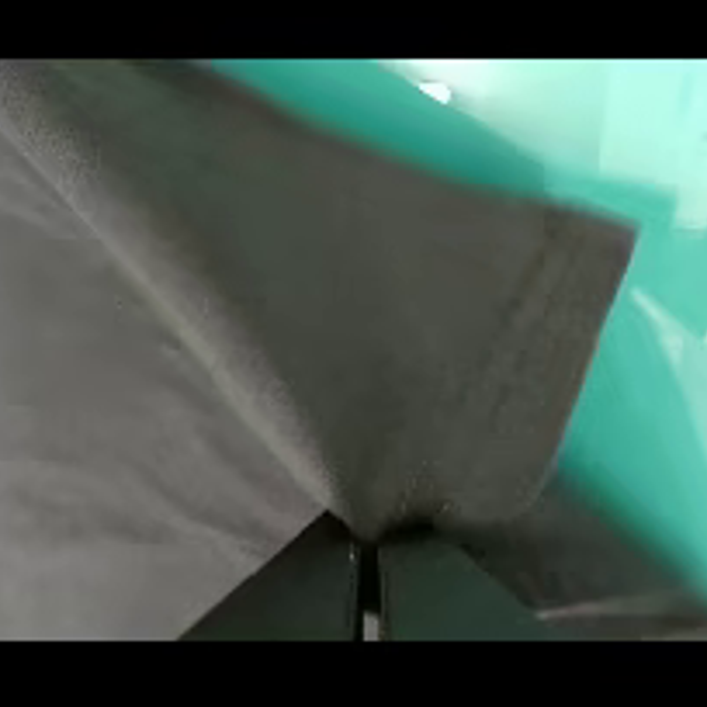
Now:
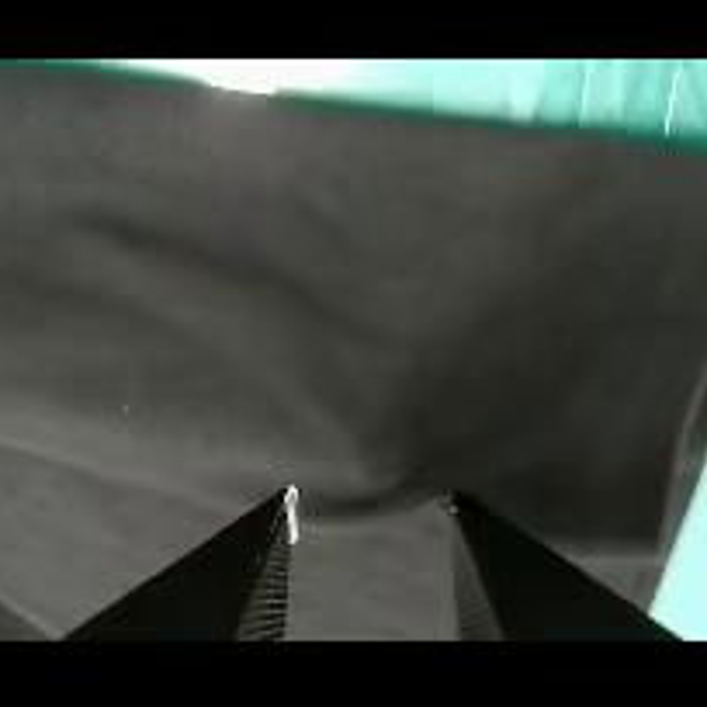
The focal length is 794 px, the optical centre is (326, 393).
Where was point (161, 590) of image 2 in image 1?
on the gripper
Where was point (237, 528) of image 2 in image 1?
on the gripper
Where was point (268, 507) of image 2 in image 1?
on the gripper
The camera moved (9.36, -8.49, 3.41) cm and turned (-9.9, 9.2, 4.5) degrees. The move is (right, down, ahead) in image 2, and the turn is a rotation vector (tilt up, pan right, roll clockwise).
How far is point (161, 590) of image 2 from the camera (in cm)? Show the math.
In image 1: it moves with the camera, so can't triangulate
Depth ~ 11.7 cm
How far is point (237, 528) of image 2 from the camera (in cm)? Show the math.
In image 1: it moves with the camera, so can't triangulate
Depth ~ 14.4 cm
